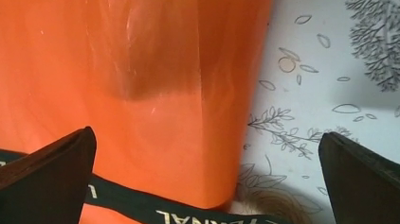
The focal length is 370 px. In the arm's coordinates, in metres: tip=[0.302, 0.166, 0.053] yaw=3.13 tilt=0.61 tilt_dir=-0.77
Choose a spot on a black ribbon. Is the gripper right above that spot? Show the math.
Black ribbon: at (189, 218)
Spot straight below the gripper: (218, 125)
Offset right in the image ≈ -0.015 m
Offset up in the image ≈ -0.061 m
Image right, in the arm's axes = (cos(yaw), sin(yaw)) = (cos(3.13), sin(3.13)) = (-1.000, 0.012)
Image up, in the arm's axes = (-sin(yaw), cos(yaw)) = (-0.012, -1.000)
Move = offset right * image right + offset up * image up = -0.015 * (-1.000, 0.012) + (-0.061) * (-0.012, -1.000) = (0.016, 0.061) m
Goal = tip + move = (0.302, 0.166) + (0.016, 0.061) = (0.318, 0.227) m
Distance to move = sqrt(0.016^2 + 0.061^2) = 0.063 m
Lined up (within 0.02 m)? 0.063 >= 0.02, so no
